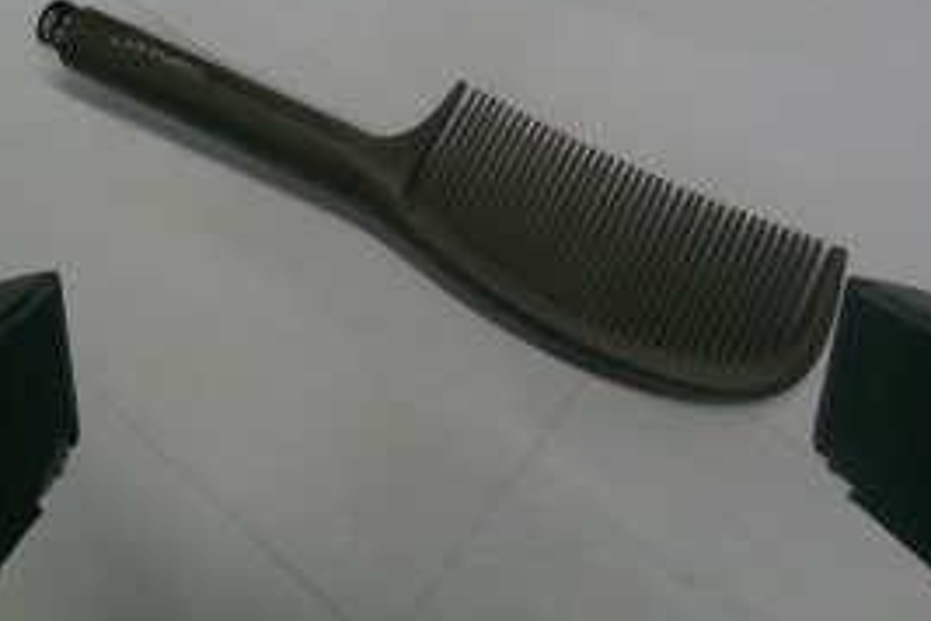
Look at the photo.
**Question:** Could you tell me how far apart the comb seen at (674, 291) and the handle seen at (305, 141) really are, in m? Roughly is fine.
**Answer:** 0.10

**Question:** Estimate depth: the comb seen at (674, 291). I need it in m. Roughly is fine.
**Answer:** 0.18

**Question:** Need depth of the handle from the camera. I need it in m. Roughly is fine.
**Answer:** 0.19

